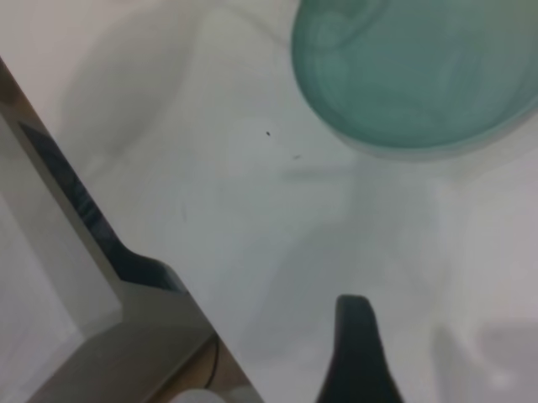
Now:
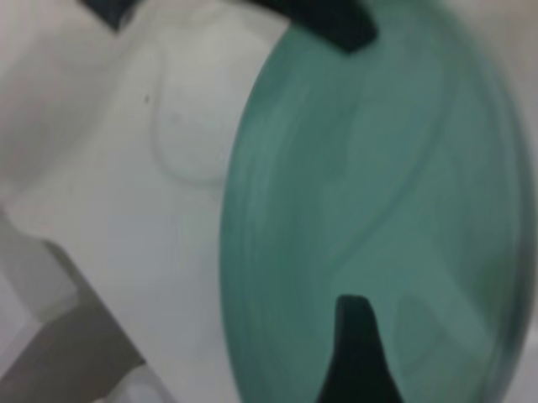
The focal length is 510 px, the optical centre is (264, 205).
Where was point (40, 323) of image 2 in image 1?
[84, 337]
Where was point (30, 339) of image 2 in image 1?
[72, 352]
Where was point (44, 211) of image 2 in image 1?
[156, 234]
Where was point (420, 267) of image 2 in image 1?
out of view
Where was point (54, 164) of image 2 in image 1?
[168, 189]
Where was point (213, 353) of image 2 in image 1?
hidden
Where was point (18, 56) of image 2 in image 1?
[135, 84]
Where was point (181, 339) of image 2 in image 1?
[298, 373]
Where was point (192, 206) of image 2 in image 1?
[313, 244]
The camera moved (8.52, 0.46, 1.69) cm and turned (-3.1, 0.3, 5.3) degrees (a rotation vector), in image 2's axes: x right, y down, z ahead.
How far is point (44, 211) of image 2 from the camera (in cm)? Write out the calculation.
Same point in image 1: (156, 234)
Lens distortion: small
With the camera's turn undone = (156, 234) rotated by (3.1, -0.3, -5.3) degrees = (155, 216)
Disparity in x = 155 - 44 = 111 px
Pixels from centre = 155 - 264 = -109 px
Depth = (focal length · move right - pixels from centre · move ahead) / disparity = (510 · 8.52 - (-109) · 1.69) / 111 = (4345.2 - (-184.21)) / 111 = 4529.41 / 111 = 40.8 cm
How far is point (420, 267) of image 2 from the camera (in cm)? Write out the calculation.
Same point in image 1: out of view, so can't triangulate
Estimated depth ≈ 27.9 cm
